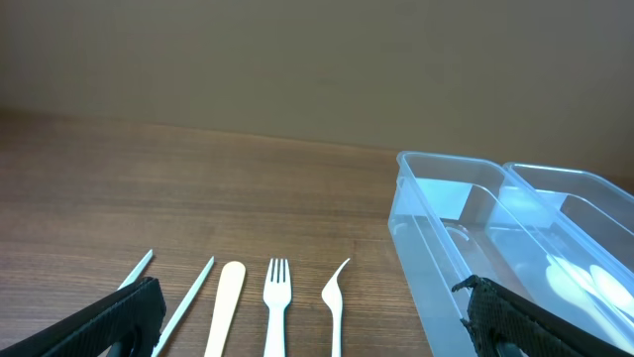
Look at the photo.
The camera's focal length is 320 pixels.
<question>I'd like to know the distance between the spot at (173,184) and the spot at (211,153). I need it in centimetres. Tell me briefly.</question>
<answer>Between the spot at (173,184) and the spot at (211,153), the distance is 10.6 centimetres.</answer>
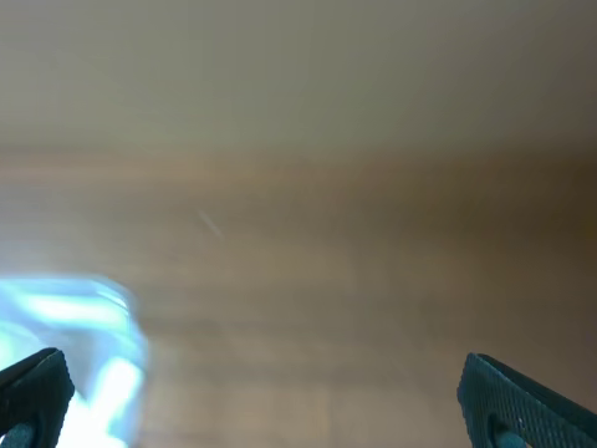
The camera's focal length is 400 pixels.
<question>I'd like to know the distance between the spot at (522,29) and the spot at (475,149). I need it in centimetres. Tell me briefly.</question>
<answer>Between the spot at (522,29) and the spot at (475,149), the distance is 17.2 centimetres.</answer>
